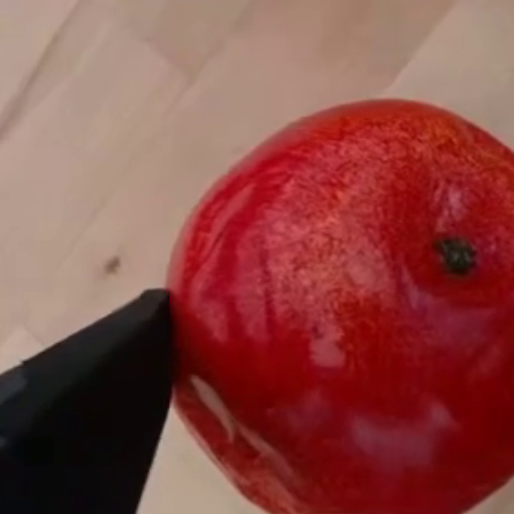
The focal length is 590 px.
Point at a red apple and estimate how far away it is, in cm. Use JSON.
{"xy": [378, 281], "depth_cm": 8.5}
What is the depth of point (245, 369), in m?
0.09
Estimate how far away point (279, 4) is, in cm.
16.3
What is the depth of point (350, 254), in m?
0.09
